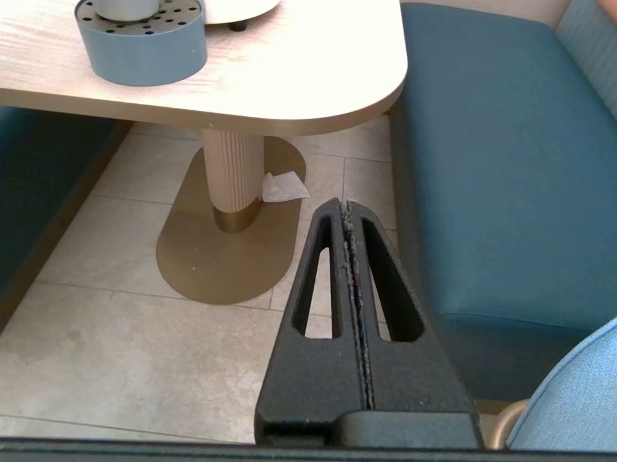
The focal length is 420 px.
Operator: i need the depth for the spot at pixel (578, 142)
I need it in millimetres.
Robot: About 876 mm
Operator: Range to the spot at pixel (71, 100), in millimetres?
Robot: About 390 mm
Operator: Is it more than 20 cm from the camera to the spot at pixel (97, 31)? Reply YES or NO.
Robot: YES
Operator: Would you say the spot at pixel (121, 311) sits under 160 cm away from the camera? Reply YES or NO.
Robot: YES
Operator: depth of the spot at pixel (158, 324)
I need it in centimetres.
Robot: About 99.7 cm
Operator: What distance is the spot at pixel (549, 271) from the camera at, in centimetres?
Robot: About 65.3 cm
